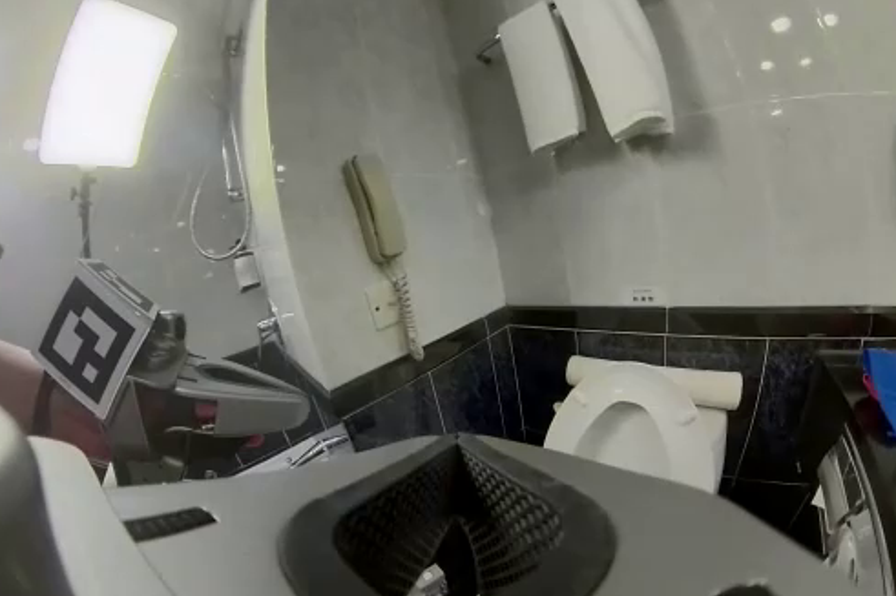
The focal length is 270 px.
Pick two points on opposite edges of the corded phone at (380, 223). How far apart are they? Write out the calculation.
Real size ≈ 35.8 cm
Edge pixels: (358, 156), (415, 327)
Apparent size = √((415 - 358)² + (327 - 156)²) = 180 px
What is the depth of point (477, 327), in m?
0.778
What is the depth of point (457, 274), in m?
0.728
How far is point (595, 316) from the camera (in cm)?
66.9
